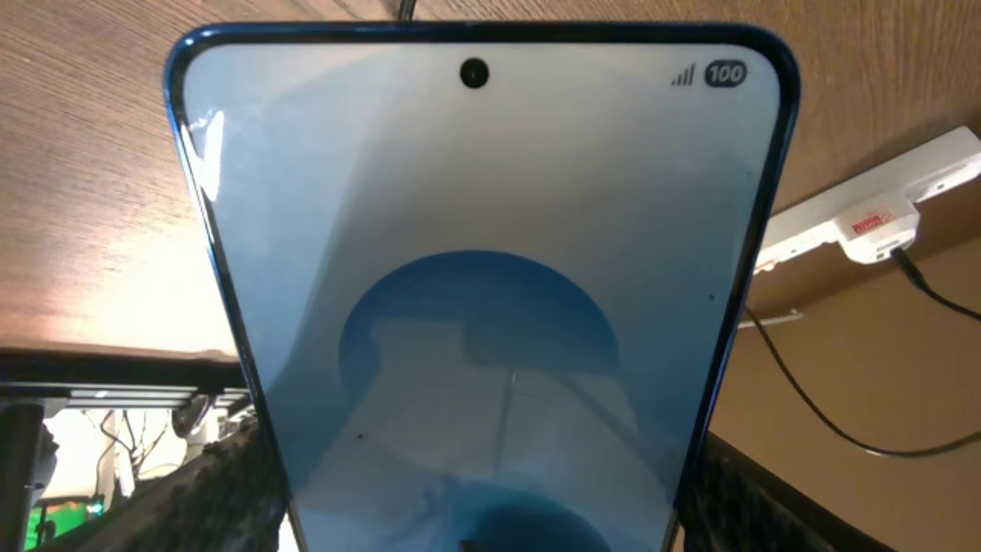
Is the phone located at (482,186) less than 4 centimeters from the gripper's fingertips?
no
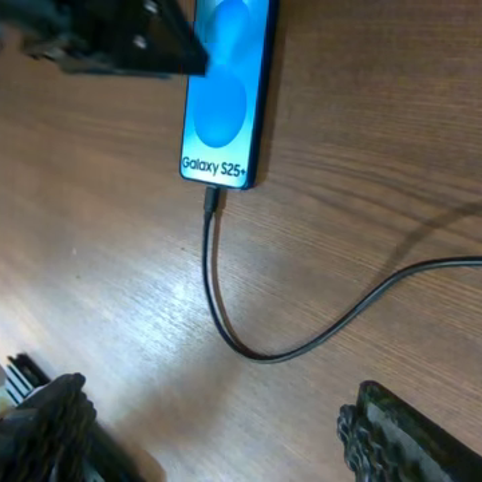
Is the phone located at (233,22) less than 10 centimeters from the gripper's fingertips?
no
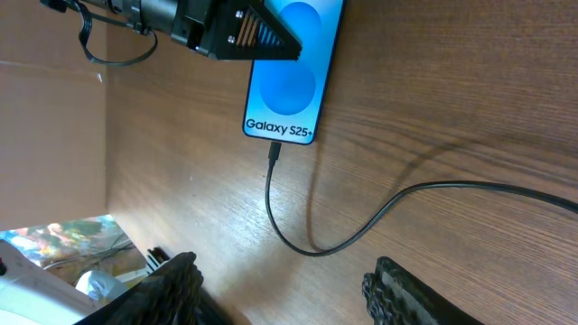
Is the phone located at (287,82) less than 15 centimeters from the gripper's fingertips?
no
